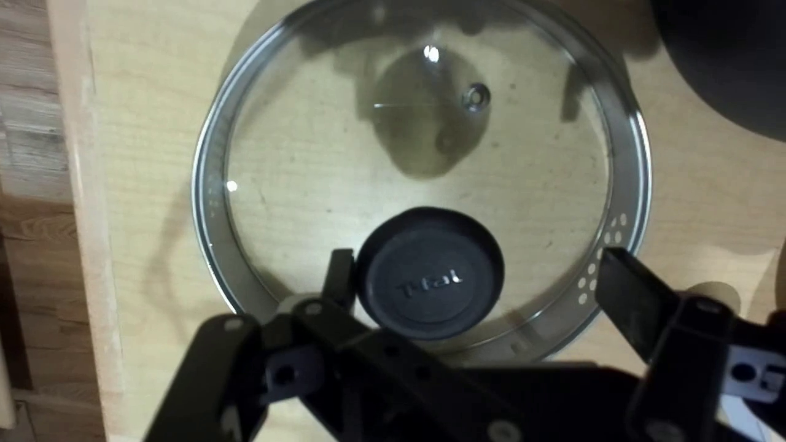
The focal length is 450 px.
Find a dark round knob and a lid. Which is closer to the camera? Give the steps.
Dark round knob: at (430, 256), depth ≈ 15.0 cm
Lid: at (402, 105), depth ≈ 21.3 cm
Comparison: 15.0 < 21.3
Answer: dark round knob
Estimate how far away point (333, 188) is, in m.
0.229
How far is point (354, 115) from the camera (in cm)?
21.4
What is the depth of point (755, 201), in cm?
23.6
